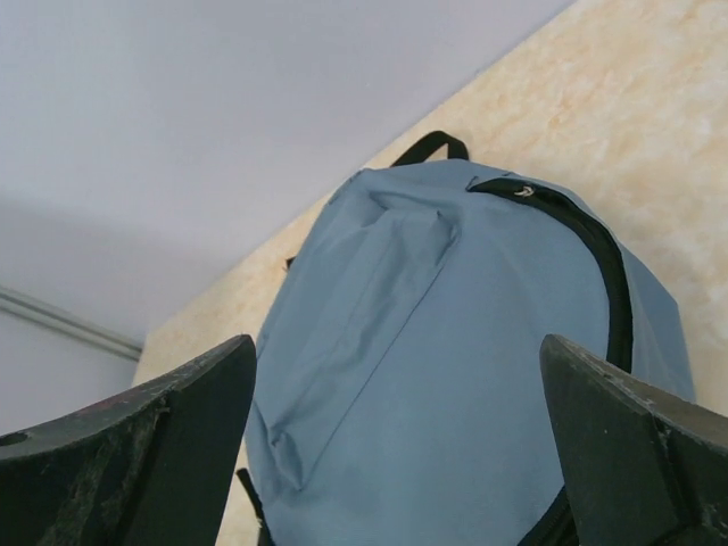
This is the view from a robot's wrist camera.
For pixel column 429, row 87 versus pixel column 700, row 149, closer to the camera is pixel column 700, row 149.
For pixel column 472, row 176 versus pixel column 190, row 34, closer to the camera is pixel column 472, row 176.
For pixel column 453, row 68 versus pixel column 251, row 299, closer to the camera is pixel column 453, row 68.
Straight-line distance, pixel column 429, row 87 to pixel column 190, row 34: two hundred ninety-eight millimetres.
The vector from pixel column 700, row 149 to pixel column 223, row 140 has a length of five hundred eighty-one millimetres.
